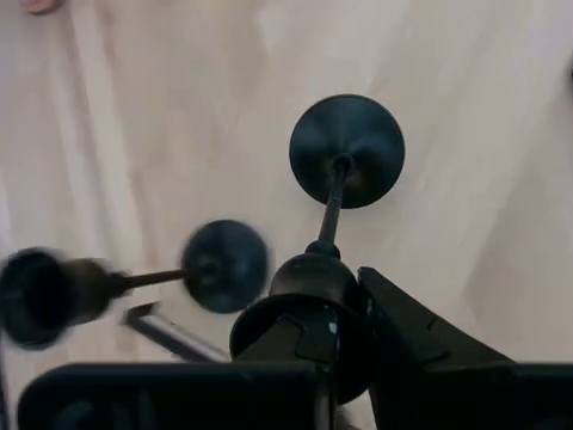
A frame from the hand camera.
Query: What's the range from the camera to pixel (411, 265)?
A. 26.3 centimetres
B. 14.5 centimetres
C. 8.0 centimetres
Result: A.
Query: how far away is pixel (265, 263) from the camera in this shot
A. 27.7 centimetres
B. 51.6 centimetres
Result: A.
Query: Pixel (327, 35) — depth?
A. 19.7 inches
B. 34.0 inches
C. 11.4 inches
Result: C.
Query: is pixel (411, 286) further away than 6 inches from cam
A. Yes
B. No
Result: A.
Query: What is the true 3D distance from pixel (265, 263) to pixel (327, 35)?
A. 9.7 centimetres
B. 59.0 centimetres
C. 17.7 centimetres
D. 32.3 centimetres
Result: C.
